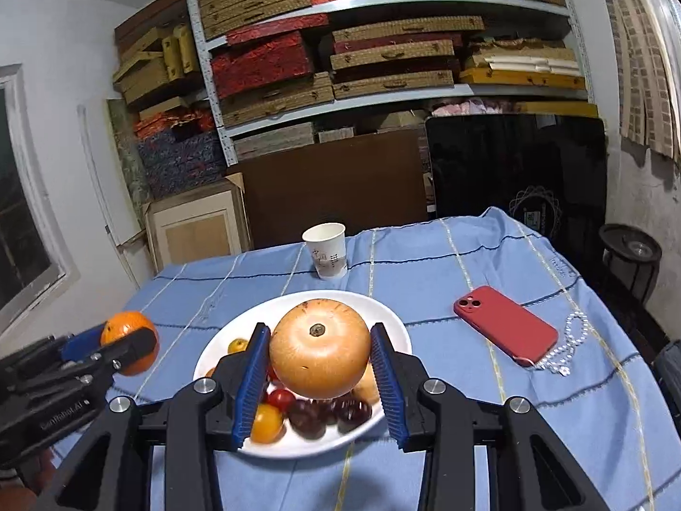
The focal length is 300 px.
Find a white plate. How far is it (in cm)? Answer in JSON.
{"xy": [400, 339], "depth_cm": 31.1}
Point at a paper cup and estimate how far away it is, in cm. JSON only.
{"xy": [325, 239], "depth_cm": 47.0}
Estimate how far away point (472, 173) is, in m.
1.078
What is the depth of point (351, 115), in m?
1.239
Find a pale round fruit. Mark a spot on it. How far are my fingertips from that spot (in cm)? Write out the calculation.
Where the fingertips would meet: pixel (323, 337), depth ≈ 12.9 cm
Pale round fruit: pixel (320, 343), depth ≈ 10.4 cm
Forward = object depth - fingertip depth = 10.4 - 12.9 = -2.5 cm
Right of the fingertips ≈ -0.1 cm
Down from the fingertips ≈ -0.5 cm
Straight-line distance = √(forward² + right² + down²) = √((-2.5)² + (-0.1)² + (-0.5)²) = 2.6 cm
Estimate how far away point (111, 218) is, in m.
1.268
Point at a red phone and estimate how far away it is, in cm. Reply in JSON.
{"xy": [522, 334], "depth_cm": 28.5}
